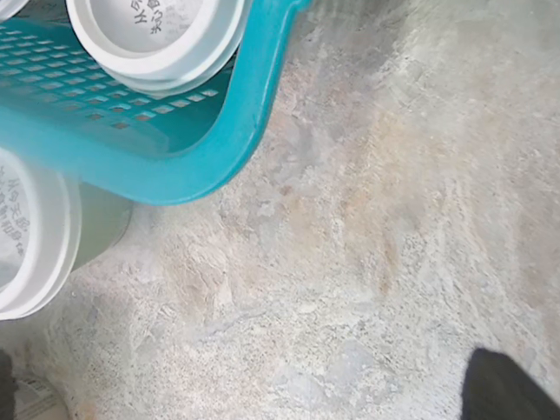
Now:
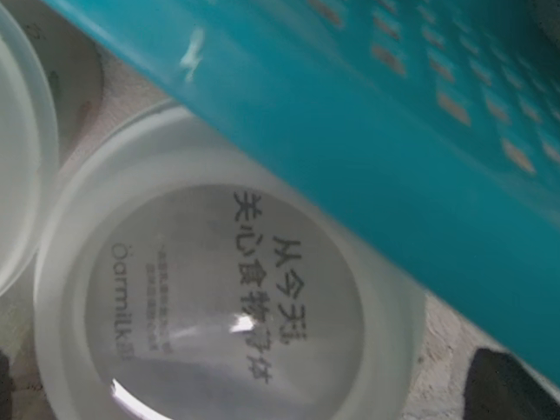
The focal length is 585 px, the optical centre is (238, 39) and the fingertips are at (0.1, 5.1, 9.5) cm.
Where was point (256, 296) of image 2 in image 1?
[3, 208]
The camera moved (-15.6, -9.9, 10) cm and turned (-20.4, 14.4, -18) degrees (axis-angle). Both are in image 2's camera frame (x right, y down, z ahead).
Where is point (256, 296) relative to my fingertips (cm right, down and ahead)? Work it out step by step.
Match in image 1: (3, 208)
Lens distortion: small
Corrected for the turn = (3, 208) rotated by (20.4, -14.4, 18) degrees = (-199, -110)
Parallax in x = -199 - 256 = -455 px
Pixels from centre = -199 - 238 = -437 px
Depth = (focal length * move right - pixels from centre * move ahead) / parallax = (585 * (-15.6) - (-437) * 10) / (-455) = (-9126 - (-4370)) / (-455) = -4756 / (-455) = 10.5 cm
Right of the camera: about 0.3 cm
Down from the camera: about 4.3 cm
From the fingertips = (right, down, depth) - fingertips = (0.3, 4.3, 10.5) - (0.1, 5.1, 9.5) = (0.2, -0.8, 1.0) cm
Between the fingers? maybe
